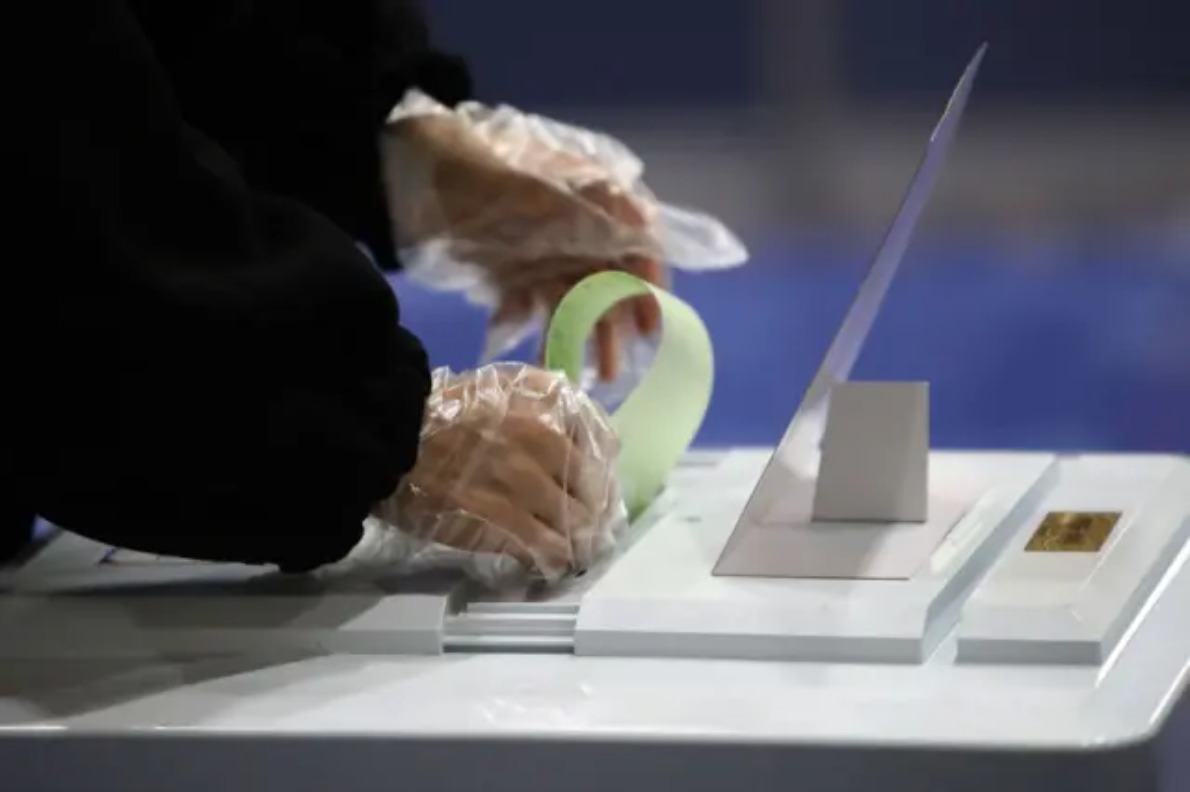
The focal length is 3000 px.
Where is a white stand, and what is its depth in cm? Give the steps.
Pixel: (874, 454)
Edges: (863, 521), (889, 383)
Apparent size = sqrt((889 - 863)^2 + (521 - 383)^2) = 140 px
Real size: about 6.3 cm
Depth = focal length * real size / apparent size = 3000 * 6.3 / 140 = 135.0 cm
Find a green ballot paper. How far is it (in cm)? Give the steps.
Pixel: (657, 393)
Edges: (605, 272), (672, 471)
Apparent size = sqrt((672 - 605)^2 + (471 - 272)^2) = 210 px
Real size: about 10.4 cm
Depth = focal length * real size / apparent size = 3000 * 10.4 / 210 = 148.6 cm
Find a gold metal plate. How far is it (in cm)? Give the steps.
Pixel: (1073, 532)
Edges: (1025, 545), (1118, 521)
Apparent size = sqrt((1118 - 1025)^2 + (545 - 521)^2) = 96 px
Real size: about 4.2 cm
Depth = focal length * real size / apparent size = 3000 * 4.2 / 96 = 131.2 cm
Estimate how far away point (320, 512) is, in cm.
124.3
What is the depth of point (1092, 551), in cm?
128.3
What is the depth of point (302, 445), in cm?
123.1
